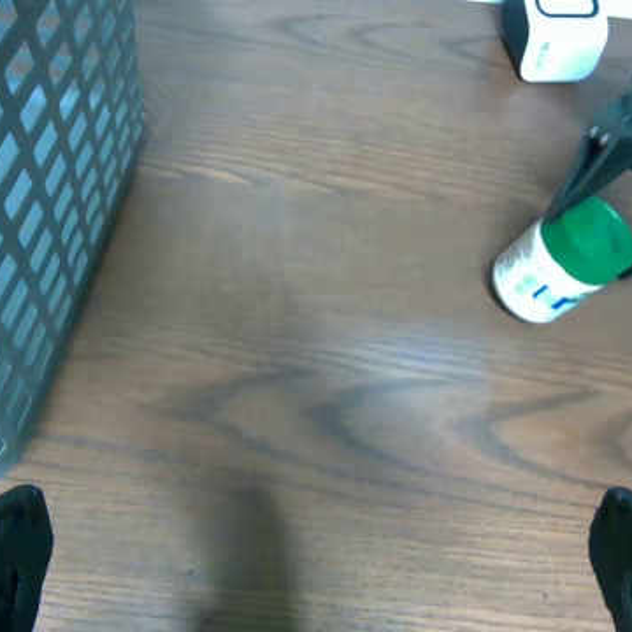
Query: Does the bottle near x=571, y=253 surpass 3.3 centimetres in width?
Result: yep
Query: wondering how long the bottle near x=571, y=253 is
Result: about 10.4 centimetres
